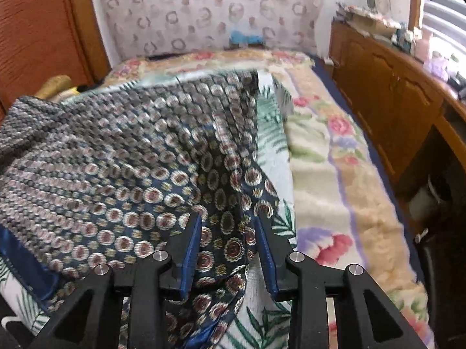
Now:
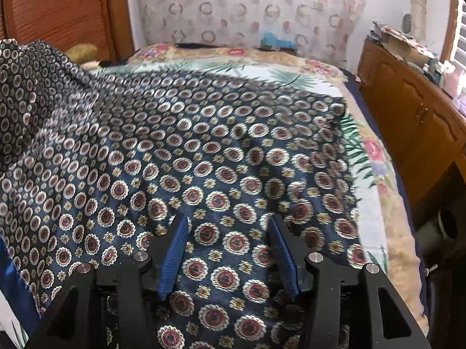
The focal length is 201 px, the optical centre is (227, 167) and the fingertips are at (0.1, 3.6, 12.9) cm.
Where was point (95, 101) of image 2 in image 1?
[68, 127]
